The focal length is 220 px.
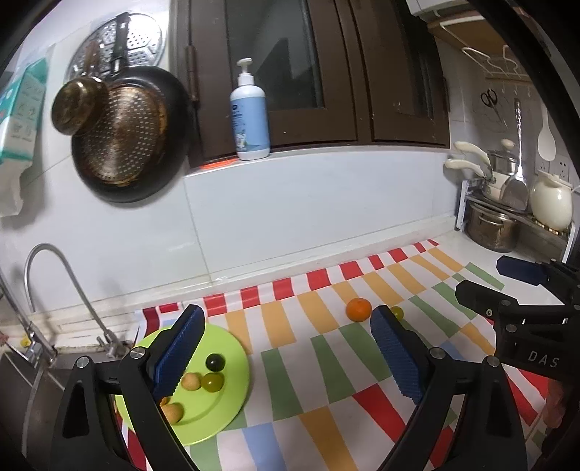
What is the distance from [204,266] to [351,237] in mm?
312

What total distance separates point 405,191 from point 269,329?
1.413 feet

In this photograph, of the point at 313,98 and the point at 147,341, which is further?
the point at 313,98

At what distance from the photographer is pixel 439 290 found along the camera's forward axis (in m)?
0.364

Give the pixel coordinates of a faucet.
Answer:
(76, 281)

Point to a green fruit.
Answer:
(398, 312)

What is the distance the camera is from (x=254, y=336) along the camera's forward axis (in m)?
0.338

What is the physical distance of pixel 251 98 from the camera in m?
0.304

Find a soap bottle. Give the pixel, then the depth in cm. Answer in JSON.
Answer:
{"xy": [249, 112], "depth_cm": 31.6}

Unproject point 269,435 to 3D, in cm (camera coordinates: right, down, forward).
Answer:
(-2.1, 21.7, 18.6)

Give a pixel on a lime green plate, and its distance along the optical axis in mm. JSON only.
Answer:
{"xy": [225, 348], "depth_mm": 298}

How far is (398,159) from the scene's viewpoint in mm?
429

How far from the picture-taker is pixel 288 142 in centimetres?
41.9

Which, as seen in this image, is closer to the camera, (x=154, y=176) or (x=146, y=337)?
(x=154, y=176)

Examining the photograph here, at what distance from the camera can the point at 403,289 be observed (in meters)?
0.388

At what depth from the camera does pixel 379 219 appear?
1.572 ft

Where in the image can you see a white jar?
(551, 203)

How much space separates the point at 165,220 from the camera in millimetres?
340

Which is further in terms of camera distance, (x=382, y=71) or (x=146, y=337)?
(x=382, y=71)

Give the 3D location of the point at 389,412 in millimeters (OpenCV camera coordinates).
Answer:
(121, 198, 189)

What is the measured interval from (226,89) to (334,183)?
0.927 ft

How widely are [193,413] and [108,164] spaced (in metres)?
0.367
